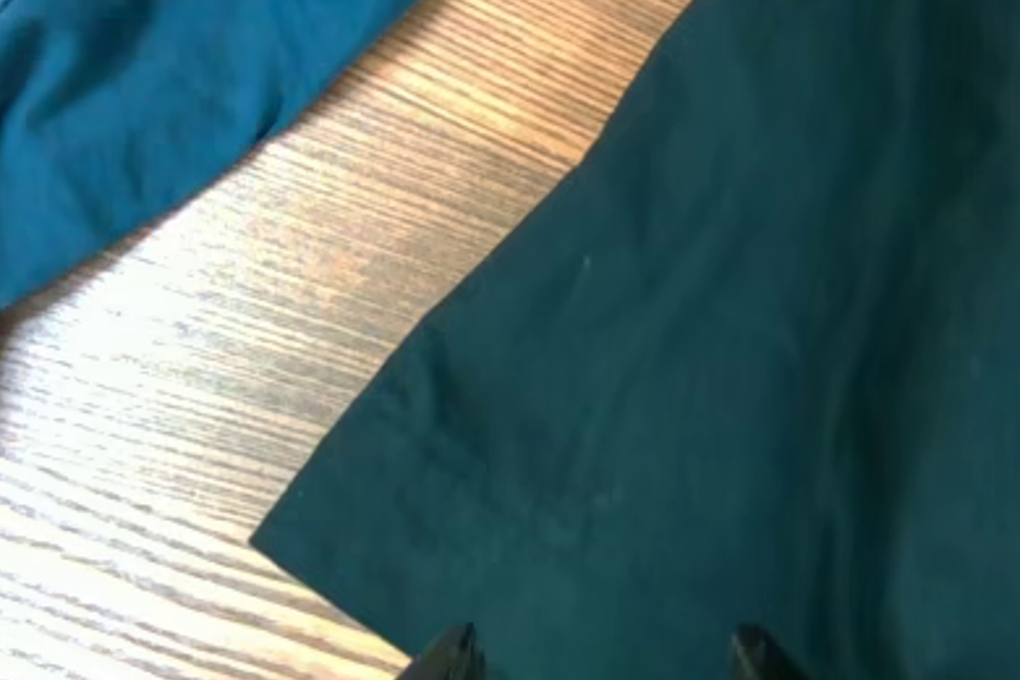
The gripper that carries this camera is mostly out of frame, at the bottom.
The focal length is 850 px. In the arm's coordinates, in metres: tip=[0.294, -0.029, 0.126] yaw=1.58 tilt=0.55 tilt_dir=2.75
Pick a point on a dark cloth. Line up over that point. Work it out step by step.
Dark cloth: at (184, 27)
Going straight down, the gripper lands at: (489, 515)
Gap right in the image ≈ -0.077 m
Gap up in the image ≈ 0.121 m
Image right, in the arm's axes = (cos(yaw), sin(yaw)) = (cos(1.58), sin(1.58)) = (-0.009, 1.000)
Image up, in the arm's axes = (-sin(yaw), cos(yaw)) = (-1.000, -0.009)
Move = gap right × image right + gap up × image up = -0.077 × (-0.009, 1.000) + 0.121 × (-1.000, -0.009) = (-0.120, -0.078) m
New position = tip + move = (0.294, -0.029) + (-0.120, -0.078) = (0.174, -0.107) m
Distance to move = √((-0.120)² + (-0.078)²) = 0.143 m
Lined up already (within 0.02 m)? 0.143 ≥ 0.02, so no
